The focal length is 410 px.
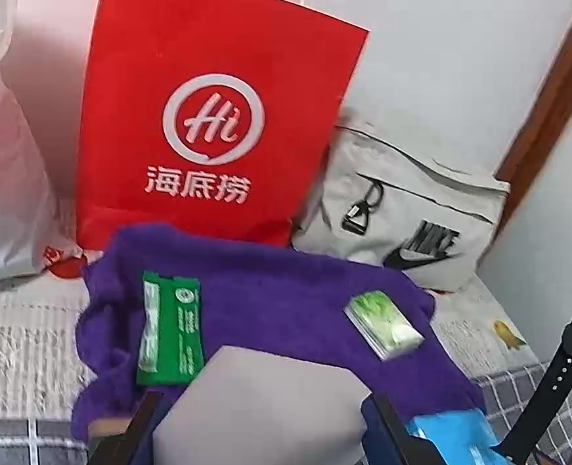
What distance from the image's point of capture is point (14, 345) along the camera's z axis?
0.260 m

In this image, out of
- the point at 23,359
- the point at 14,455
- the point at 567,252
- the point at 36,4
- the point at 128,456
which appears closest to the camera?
the point at 128,456

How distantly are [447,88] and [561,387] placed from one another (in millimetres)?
517

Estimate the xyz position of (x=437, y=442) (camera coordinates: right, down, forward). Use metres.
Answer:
(0.120, 0.156, 0.263)

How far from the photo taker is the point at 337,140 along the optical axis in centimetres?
44.6

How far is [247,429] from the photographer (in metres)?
0.088

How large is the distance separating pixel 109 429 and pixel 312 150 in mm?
297

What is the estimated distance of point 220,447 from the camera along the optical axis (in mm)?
86

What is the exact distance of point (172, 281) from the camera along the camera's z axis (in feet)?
1.228

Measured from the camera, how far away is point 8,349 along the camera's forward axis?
255mm

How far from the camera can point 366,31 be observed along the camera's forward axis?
1.078 ft

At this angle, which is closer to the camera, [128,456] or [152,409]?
[128,456]

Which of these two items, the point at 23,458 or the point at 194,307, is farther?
the point at 194,307

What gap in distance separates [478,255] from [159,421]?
567 millimetres

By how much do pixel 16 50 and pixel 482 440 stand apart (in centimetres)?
59.0

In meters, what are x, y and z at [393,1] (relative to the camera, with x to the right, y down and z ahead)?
(0.144, -0.314, 0.464)

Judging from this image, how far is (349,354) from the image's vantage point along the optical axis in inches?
15.15

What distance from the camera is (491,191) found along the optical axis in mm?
550

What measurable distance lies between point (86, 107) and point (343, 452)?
1.043ft

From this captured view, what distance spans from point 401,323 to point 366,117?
0.231 metres

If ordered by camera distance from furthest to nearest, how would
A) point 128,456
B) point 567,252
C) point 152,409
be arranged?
1. point 567,252
2. point 152,409
3. point 128,456

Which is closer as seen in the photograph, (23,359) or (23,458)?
(23,458)

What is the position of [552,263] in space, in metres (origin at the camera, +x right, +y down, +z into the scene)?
(0.518, 0.038, 0.660)
